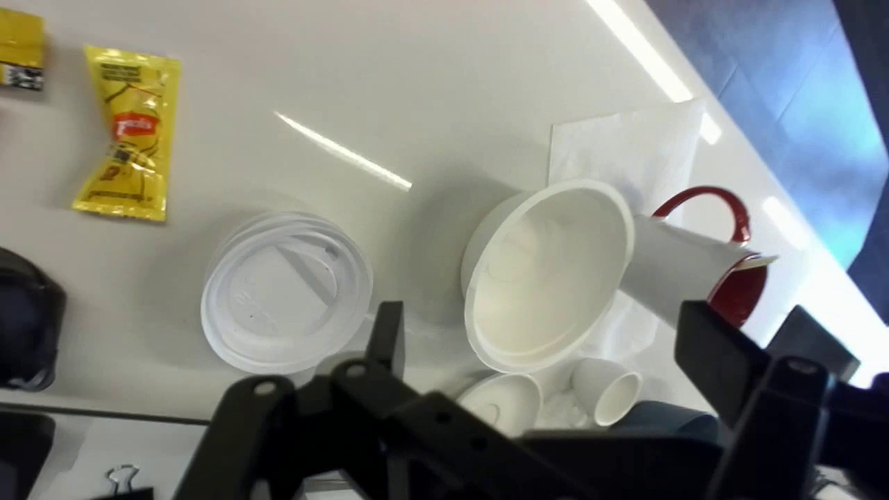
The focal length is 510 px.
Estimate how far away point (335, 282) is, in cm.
31.6
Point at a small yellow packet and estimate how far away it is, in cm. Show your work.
Position in the image: (136, 135)
Endpoints: (117, 216), (133, 52)
Size in the image = √((133 - 117)² + (216 - 52)²) = 165 px
True size ≈ 7.5 cm
Distance from the camera = focal length · true size / size in the image = 510 · 7.5 / 165 = 23.2 cm
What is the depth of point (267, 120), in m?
0.270
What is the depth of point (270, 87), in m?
0.264
